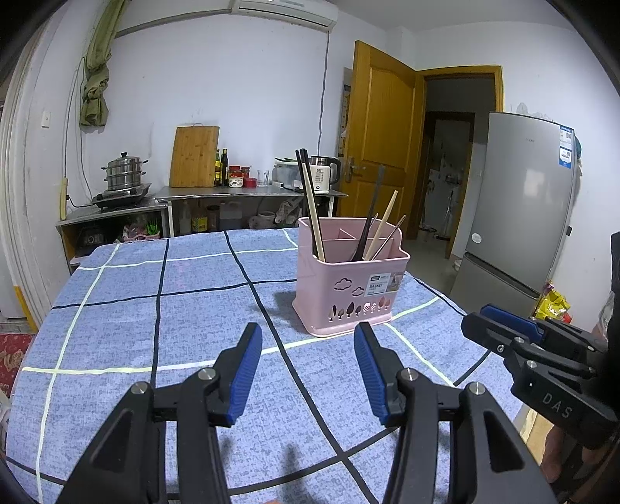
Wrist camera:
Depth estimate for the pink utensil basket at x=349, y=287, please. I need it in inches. 11.7 in.
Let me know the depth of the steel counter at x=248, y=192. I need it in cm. 130.1 cm.
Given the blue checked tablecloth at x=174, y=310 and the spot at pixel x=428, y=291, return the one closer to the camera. The blue checked tablecloth at x=174, y=310.
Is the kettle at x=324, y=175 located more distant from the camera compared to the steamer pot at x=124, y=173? Yes.
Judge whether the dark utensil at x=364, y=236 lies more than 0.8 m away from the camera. No.
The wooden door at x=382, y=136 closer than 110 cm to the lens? No.
